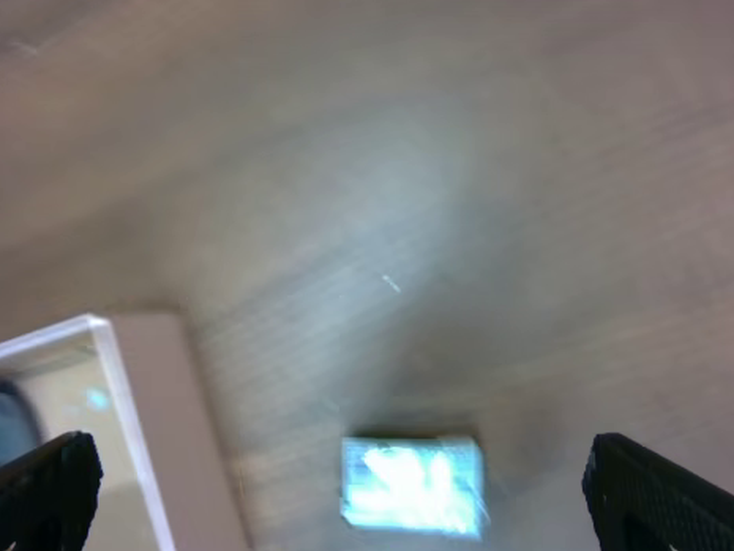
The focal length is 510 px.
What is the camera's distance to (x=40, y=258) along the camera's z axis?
1.239 feet

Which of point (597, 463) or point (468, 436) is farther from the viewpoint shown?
point (468, 436)

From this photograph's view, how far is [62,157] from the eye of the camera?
37.8 cm

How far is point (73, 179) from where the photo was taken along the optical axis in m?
0.377

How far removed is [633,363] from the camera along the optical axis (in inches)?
13.68

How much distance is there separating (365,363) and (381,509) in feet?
0.309

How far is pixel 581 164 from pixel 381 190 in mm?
135

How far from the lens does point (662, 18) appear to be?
1.154ft

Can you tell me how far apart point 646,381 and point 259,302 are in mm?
266

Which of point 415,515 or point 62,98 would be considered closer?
point 415,515

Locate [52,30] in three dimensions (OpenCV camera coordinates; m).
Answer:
(-0.245, -0.191, 0.381)

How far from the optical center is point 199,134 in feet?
1.218

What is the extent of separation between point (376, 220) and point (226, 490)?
0.218m

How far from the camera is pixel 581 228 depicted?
352mm

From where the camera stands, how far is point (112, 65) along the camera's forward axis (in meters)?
0.377

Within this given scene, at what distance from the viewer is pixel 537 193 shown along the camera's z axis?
35.4 cm

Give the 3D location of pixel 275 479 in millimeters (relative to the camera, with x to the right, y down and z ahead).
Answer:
(-66, 145, 362)

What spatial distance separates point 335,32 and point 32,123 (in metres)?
0.245

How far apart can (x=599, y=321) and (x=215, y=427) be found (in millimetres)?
276

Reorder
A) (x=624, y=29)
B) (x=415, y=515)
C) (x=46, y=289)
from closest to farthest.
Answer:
(x=415, y=515)
(x=624, y=29)
(x=46, y=289)

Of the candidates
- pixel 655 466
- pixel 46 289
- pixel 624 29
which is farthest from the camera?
pixel 46 289

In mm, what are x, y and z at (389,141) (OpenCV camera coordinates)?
(15, -94, 362)

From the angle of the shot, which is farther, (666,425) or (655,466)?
(666,425)
